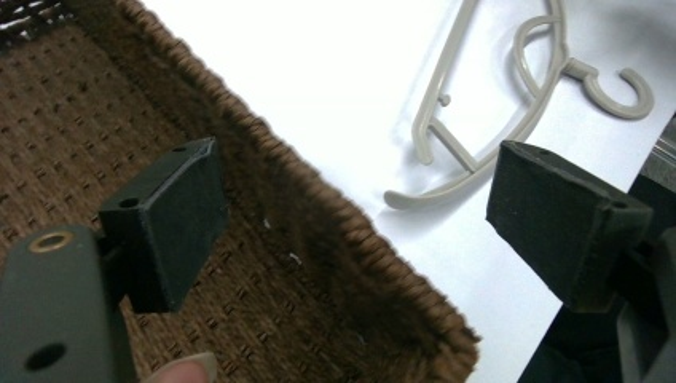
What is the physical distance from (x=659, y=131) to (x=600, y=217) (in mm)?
326

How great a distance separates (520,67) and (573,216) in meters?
0.287

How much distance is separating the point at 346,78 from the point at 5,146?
24.8cm

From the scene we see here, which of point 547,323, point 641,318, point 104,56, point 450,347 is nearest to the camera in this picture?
point 641,318

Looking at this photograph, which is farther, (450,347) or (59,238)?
(450,347)

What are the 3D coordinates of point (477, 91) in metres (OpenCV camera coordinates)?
(0.121, -0.087, 0.299)

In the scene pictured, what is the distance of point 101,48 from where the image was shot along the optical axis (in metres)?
0.278

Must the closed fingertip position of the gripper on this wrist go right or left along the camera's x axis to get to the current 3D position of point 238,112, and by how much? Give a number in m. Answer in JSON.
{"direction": "left", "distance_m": 0.040}

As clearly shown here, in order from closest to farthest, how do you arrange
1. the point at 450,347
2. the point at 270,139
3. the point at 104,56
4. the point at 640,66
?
1. the point at 450,347
2. the point at 270,139
3. the point at 104,56
4. the point at 640,66

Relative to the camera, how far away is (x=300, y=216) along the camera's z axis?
136mm

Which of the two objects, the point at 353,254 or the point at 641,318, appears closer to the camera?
the point at 641,318

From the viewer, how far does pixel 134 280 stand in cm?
7.2

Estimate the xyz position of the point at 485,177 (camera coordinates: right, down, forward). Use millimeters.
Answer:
(111, -10, 260)

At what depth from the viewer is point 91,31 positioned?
0.276 metres

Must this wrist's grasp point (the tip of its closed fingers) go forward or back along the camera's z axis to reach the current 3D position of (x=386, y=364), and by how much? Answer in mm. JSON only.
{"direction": "forward", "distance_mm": 49}

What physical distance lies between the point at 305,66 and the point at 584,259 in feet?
0.870

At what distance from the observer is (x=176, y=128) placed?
0.251 metres

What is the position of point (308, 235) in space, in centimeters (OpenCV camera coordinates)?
(-1.2, 1.8, 14.5)

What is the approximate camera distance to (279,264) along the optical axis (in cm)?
21.3

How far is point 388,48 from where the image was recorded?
1.030 ft

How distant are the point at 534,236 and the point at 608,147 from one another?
0.881ft

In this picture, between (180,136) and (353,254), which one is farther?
(180,136)

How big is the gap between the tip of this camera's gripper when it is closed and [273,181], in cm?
4.0

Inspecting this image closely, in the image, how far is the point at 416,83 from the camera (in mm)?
297

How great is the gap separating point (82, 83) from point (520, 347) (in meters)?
0.356

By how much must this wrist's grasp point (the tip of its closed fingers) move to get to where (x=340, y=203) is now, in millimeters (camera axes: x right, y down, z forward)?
(-4, 8, 0)

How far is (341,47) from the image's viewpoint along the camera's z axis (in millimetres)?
309
